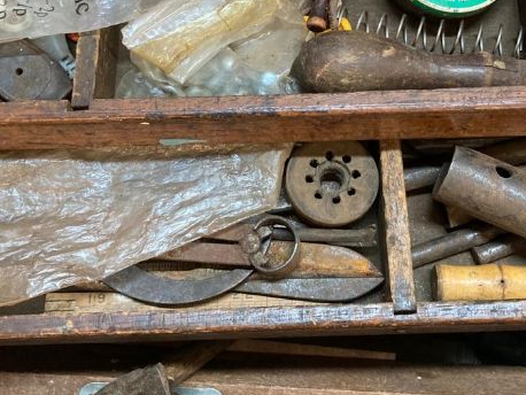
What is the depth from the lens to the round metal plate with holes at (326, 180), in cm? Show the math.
Edge pixels: (284, 184), (379, 184)
True size across the view ~ 4.7 cm
Size in the image = 379 - 284 = 95 px
Focal length ~ 760 px
Depth = focal length * true size / size in the image = 760 * 4.7 / 95 = 37.6 cm
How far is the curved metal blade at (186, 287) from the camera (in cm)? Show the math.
Edge pixels: (103, 281), (241, 285)
True size across the view ~ 6.5 cm
Size in the image = sqrt((241 - 103)**2 + (285 - 281)**2) = 138 px
Depth = focal length * true size / size in the image = 760 * 6.5 / 138 = 35.8 cm
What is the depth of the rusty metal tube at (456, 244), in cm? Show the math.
Edge pixels: (412, 260), (498, 229)
True size across the view ~ 4.6 cm
Size in the image = sqrt((498 - 412)**2 + (260 - 229)**2) = 91 px
Depth = focal length * true size / size in the image = 760 * 4.6 / 91 = 38.4 cm
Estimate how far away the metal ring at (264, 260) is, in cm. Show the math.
Edge pixels: (273, 215), (274, 278)
True size across the view ~ 2.9 cm
Size in the image = sqrt((274 - 273)**2 + (278 - 215)**2) = 63 px
Depth = focal length * true size / size in the image = 760 * 2.9 / 63 = 35.0 cm
